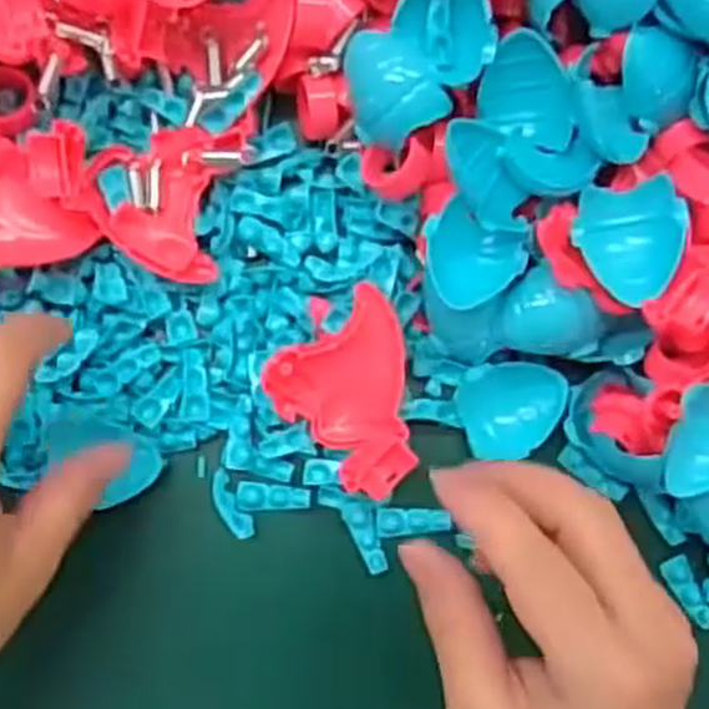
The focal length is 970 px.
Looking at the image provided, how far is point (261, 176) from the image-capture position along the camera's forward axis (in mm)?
399

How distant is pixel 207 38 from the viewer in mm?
397

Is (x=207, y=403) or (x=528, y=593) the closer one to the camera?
(x=528, y=593)

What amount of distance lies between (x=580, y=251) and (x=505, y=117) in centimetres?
6.6

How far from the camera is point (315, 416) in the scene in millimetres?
385

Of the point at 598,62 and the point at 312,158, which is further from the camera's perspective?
the point at 312,158

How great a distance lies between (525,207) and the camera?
1.230ft

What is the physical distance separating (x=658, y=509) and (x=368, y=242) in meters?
0.159

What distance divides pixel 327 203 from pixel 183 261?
0.065m

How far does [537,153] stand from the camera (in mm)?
380

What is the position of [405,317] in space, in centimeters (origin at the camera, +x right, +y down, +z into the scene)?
(2.0, -1.5, 38.9)

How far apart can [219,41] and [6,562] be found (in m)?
0.226

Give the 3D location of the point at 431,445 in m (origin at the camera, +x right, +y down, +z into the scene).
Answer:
(0.031, 0.037, 0.393)

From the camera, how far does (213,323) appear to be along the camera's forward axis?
0.391m

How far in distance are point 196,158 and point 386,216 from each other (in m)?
0.077

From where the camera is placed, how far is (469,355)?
38.9 centimetres

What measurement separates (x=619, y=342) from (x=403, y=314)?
3.32 inches

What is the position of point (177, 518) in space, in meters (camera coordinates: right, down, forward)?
(-0.074, 0.069, 0.402)

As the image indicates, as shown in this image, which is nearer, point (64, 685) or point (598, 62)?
point (598, 62)

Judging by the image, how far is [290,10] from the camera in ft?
1.238

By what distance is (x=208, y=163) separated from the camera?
38.1 cm

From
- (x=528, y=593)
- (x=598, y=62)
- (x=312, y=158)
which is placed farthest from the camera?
(x=312, y=158)

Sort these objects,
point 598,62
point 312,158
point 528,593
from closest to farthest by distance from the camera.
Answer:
point 528,593 < point 598,62 < point 312,158
